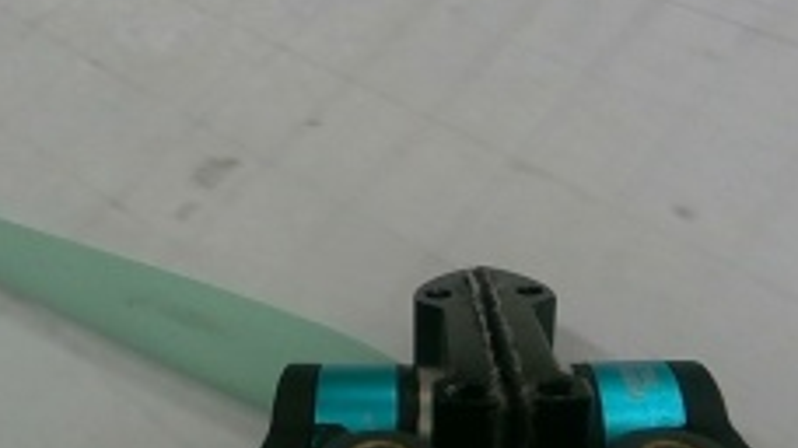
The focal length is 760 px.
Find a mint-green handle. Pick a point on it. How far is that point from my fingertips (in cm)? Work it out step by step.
Where the fingertips would meet: pixel (458, 351), depth ≈ 11.2 cm
Mint-green handle: pixel (225, 337), depth ≈ 12.3 cm
Forward = object depth - fingertip depth = 12.3 - 11.2 = 1.1 cm
Right of the fingertips ≈ -3.7 cm
Down from the fingertips ≈ -0.2 cm
Total distance = sqrt(forward^2 + right^2 + down^2) = sqrt(1.1^2 + (-3.7)^2 + (-0.2)^2) = 3.9 cm
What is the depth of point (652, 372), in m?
0.080
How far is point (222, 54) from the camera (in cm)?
15.9
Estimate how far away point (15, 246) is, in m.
0.140
